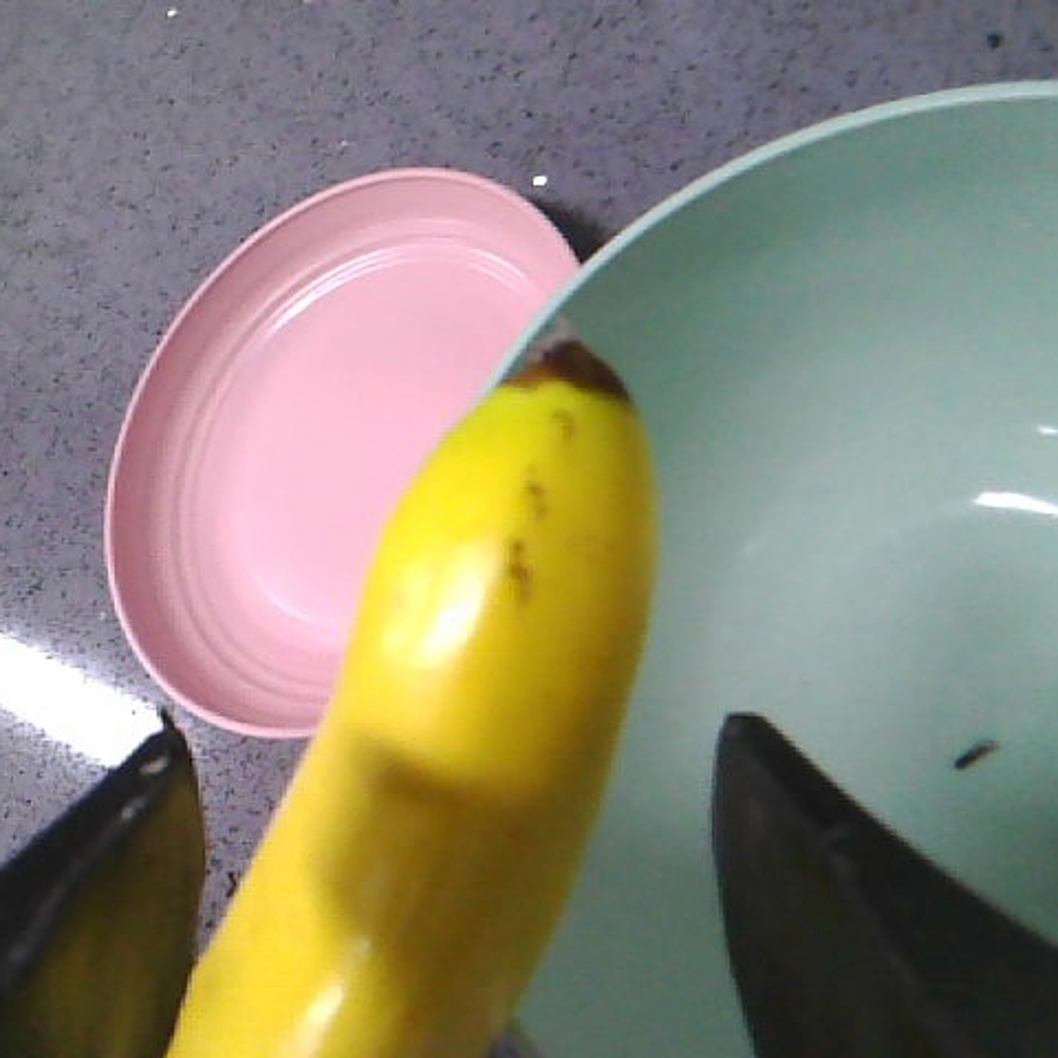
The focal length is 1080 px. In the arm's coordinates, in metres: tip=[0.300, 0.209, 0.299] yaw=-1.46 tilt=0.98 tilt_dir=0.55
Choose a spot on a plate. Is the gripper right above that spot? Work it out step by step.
Plate: pixel (360, 320)
Spot straight below the gripper: (500, 816)
Offset right in the picture ~ -0.127 m
Offset up in the picture ~ 0.217 m
Picture right, in the arm's axes = (cos(yaw), sin(yaw)) = (cos(-1.46), sin(-1.46)) = (0.111, -0.994)
Picture up, in the arm's axes = (-sin(yaw), cos(yaw)) = (0.994, 0.111)
Move = offset right * picture right + offset up * picture up = -0.127 * (0.111, -0.994) + 0.217 * (0.994, 0.111) = (0.202, 0.150) m
New position = tip + move = (0.300, 0.209) + (0.202, 0.150) = (0.502, 0.359) m
Distance to move = sqrt(0.202**2 + 0.150**2) = 0.252 m
Lined up (within 0.02 m)? 0.252 >= 0.02, so no
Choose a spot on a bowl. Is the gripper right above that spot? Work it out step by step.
Bowl: pixel (869, 331)
Spot straight below the gripper: (500, 816)
Offset right in the picture ~ 0.040 m
Offset up in the picture ~ 0.121 m
Picture right, in the arm's axes = (cos(yaw), sin(yaw)) = (cos(-1.46), sin(-1.46)) = (0.111, -0.994)
Picture up, in the arm's axes = (-sin(yaw), cos(yaw)) = (0.994, 0.111)
Move = offset right * picture right + offset up * picture up = 0.040 * (0.111, -0.994) + 0.121 * (0.994, 0.111) = (0.125, -0.026) m
New position = tip + move = (0.300, 0.209) + (0.125, -0.026) = (0.425, 0.183) m
Distance to move = sqrt(0.125**2 + (-0.026)**2) = 0.128 m
Lined up (within 0.02 m)? 0.128 >= 0.02, so no
